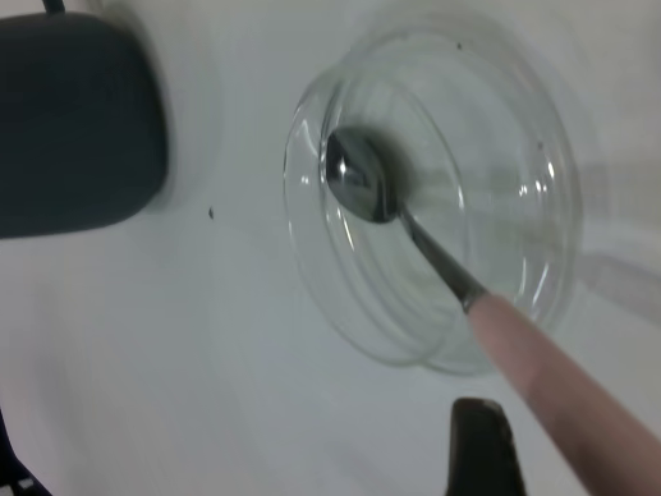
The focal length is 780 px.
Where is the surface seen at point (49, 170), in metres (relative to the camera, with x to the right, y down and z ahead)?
(-0.105, -0.029, 0.295)

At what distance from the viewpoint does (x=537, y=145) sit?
169 millimetres

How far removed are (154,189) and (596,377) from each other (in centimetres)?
21.7

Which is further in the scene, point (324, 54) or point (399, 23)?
point (324, 54)

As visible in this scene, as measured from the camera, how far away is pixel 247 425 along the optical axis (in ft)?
1.089

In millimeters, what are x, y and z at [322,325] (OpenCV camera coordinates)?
(-3, 26, 261)

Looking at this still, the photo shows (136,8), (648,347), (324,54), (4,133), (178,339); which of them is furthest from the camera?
(178,339)

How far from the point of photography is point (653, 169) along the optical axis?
14.7 centimetres

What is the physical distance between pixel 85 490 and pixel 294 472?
376 millimetres

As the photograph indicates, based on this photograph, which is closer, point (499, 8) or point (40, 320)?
point (499, 8)

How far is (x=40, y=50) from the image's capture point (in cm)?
29.6

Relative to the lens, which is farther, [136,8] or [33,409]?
[33,409]

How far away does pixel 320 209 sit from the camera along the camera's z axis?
24.5cm

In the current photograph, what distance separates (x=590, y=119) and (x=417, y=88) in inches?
2.04

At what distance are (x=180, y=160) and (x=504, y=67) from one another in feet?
0.589

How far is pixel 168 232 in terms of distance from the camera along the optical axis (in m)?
0.352

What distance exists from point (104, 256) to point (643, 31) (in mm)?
349

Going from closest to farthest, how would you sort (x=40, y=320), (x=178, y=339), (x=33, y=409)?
(x=178, y=339), (x=40, y=320), (x=33, y=409)

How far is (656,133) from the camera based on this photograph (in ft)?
0.475

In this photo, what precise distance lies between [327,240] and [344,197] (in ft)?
0.084

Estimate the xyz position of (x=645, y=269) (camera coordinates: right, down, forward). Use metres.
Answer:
(0.062, 0.004, 0.154)

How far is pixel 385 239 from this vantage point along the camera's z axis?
221 mm

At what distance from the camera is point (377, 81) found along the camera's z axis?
20.8 cm
